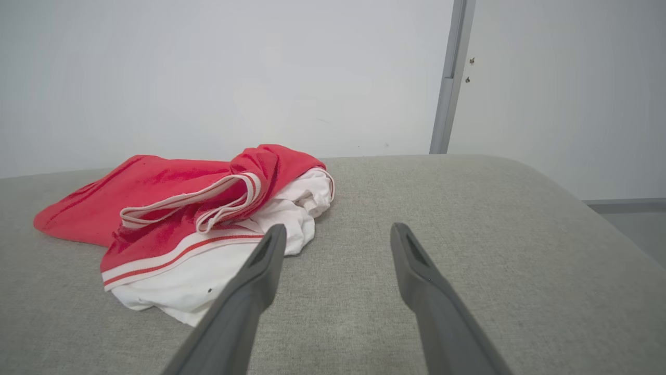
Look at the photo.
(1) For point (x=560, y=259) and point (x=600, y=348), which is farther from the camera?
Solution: point (x=560, y=259)
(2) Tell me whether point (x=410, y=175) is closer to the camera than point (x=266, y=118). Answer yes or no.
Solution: Yes.
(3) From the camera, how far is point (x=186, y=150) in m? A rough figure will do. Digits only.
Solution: 0.59
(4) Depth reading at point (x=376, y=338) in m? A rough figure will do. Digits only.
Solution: 0.17
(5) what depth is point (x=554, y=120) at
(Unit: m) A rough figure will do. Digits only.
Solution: 0.66
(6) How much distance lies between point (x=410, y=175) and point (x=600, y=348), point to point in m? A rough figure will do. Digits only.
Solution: 0.24
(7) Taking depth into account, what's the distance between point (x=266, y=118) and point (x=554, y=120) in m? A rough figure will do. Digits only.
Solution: 0.73
